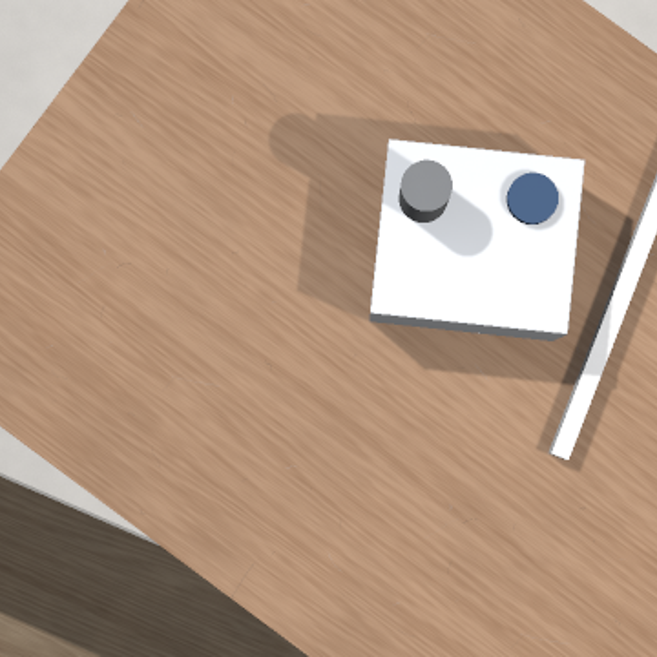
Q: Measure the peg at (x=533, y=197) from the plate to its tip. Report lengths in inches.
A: 0.3
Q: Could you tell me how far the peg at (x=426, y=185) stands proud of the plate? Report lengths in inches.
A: 1.9
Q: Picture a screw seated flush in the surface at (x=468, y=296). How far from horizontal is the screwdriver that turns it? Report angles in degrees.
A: 90
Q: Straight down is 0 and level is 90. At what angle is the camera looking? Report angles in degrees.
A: 4
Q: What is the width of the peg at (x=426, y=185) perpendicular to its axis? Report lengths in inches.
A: 1.0
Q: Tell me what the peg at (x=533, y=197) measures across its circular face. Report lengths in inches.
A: 1.1
